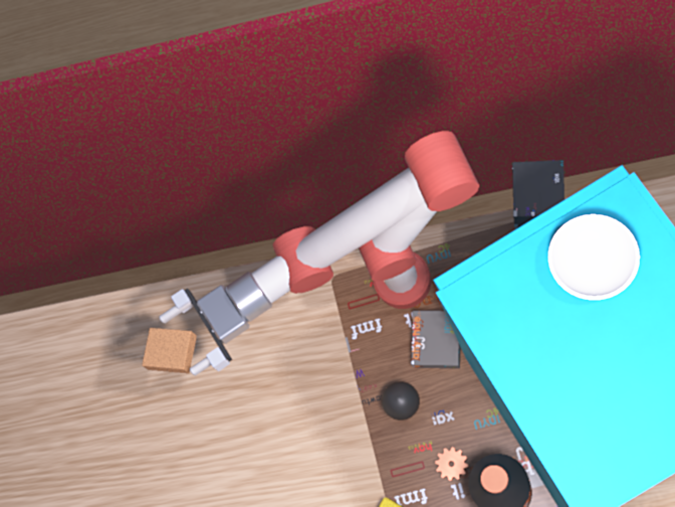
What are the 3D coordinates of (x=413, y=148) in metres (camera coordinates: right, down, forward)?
(0.089, -0.124, 1.168)

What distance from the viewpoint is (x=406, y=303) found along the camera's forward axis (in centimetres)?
148.5

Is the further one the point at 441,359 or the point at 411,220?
the point at 441,359

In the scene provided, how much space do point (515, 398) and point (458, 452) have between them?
0.411m

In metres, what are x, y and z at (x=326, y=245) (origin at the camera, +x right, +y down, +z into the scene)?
(-0.014, -0.010, 1.320)

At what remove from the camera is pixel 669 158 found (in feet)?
7.201

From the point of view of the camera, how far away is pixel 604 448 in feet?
3.307

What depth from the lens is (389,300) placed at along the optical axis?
148.9 centimetres

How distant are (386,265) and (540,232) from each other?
27.4 cm

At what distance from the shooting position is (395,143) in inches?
75.22

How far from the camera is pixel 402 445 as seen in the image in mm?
1460

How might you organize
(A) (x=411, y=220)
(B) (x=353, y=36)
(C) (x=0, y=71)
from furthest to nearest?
(C) (x=0, y=71) → (B) (x=353, y=36) → (A) (x=411, y=220)

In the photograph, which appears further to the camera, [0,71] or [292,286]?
[0,71]

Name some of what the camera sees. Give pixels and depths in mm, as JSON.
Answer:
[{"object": "gear", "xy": [447, 460], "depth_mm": 1428}, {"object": "bowl", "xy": [594, 257], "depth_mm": 1060}, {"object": "ball", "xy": [400, 400], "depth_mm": 1422}, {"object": "bottle", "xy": [499, 482], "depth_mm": 1128}]

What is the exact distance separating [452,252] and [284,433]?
375mm

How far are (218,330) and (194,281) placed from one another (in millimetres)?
246

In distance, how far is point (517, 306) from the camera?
106.6cm

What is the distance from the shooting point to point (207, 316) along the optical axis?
1.382m
